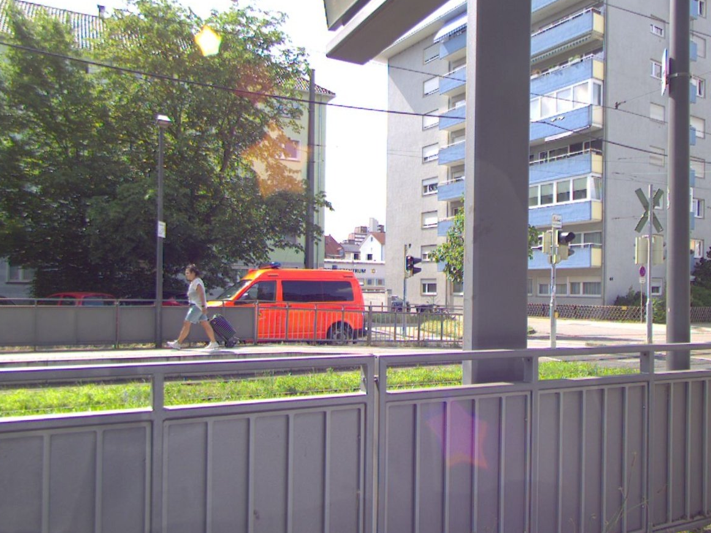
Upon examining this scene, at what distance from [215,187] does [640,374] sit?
17286 millimetres

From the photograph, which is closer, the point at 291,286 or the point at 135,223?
the point at 291,286

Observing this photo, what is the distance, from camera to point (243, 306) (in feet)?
44.5

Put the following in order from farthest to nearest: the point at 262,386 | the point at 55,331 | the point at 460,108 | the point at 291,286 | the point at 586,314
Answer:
the point at 586,314 > the point at 291,286 > the point at 55,331 > the point at 262,386 > the point at 460,108

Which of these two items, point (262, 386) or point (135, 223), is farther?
point (135, 223)

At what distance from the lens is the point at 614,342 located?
2.63m

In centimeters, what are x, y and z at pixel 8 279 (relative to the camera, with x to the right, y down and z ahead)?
(-1885, 72, 3408)

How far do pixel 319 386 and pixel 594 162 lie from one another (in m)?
31.7

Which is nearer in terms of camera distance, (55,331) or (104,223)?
(55,331)

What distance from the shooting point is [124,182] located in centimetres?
1981

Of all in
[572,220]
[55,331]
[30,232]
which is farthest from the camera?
[572,220]

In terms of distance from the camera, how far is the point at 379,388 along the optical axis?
8832mm

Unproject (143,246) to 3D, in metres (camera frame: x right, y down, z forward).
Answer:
(-7.09, -0.62, 20.71)

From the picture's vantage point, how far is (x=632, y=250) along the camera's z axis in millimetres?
17064

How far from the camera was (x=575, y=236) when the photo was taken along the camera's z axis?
37.8 meters

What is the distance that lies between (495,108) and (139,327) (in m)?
11.4

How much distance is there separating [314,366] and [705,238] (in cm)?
3961

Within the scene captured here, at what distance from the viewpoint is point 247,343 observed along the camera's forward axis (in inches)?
485

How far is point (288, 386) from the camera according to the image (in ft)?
29.3

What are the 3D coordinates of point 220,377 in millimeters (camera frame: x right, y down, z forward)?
(-2343, 1865, 10672)

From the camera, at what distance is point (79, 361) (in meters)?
9.92

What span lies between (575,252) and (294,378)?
1173 inches

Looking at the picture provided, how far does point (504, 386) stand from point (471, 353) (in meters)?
4.21
